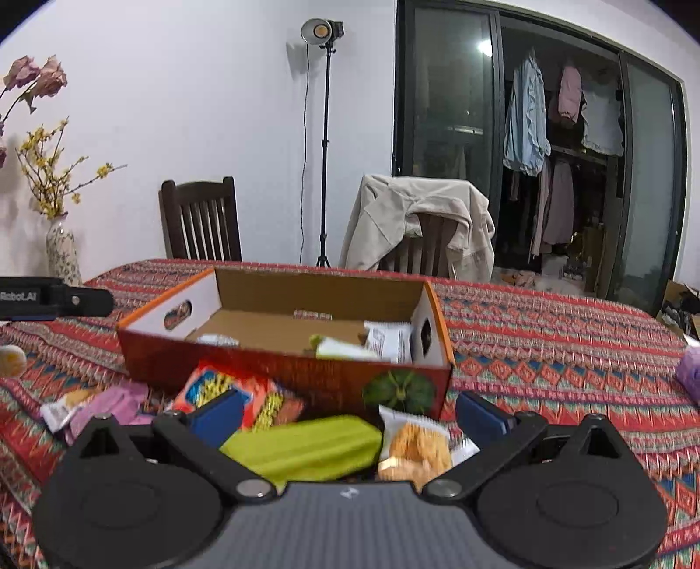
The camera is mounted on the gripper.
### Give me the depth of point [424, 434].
21.4 centimeters

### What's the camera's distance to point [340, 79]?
154.1 centimeters

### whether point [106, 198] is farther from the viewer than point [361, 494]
yep

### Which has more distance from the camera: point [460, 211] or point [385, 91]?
point [385, 91]

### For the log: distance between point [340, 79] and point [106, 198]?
151.9 centimeters

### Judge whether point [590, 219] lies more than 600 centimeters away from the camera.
nope

